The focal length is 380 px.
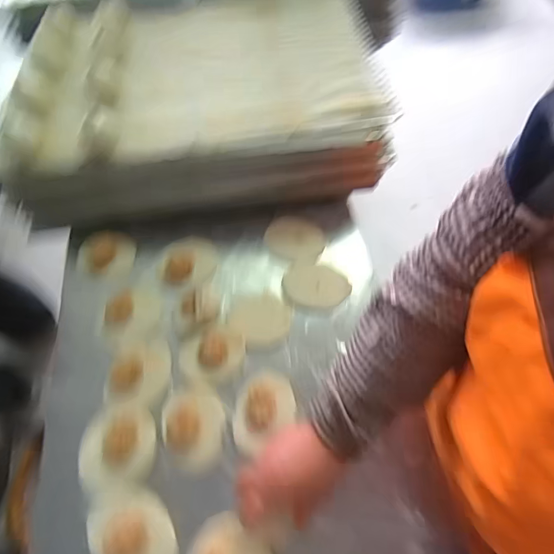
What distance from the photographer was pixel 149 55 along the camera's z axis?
22.66 inches

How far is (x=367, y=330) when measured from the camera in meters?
0.379

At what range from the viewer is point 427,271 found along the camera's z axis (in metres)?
0.335

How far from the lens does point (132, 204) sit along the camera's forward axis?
1.952ft

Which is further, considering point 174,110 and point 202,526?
point 174,110

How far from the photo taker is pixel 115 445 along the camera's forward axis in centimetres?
47.5

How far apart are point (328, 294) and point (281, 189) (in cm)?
19.1

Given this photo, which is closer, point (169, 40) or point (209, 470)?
point (209, 470)

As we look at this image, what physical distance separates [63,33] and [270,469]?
2.521ft

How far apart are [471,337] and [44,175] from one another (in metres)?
0.569

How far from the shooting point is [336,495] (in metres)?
0.446

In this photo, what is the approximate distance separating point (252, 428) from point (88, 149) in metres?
0.438

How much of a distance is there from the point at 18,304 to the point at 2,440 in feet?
2.244

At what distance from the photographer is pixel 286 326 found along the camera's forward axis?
53.9 cm

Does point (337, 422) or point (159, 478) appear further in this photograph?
point (159, 478)

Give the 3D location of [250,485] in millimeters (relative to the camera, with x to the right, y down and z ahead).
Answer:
(-29, 221, 419)

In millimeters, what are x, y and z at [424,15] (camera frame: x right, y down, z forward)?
(836, -1488, 2065)

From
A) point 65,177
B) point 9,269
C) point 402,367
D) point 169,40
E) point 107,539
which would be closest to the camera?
point 402,367

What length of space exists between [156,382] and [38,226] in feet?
1.107

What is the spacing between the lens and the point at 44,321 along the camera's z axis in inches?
51.98

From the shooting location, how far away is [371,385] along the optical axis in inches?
14.25

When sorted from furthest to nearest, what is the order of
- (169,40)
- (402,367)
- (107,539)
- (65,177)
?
1. (169,40)
2. (65,177)
3. (107,539)
4. (402,367)

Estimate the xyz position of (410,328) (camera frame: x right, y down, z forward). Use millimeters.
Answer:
(120, 45, 348)
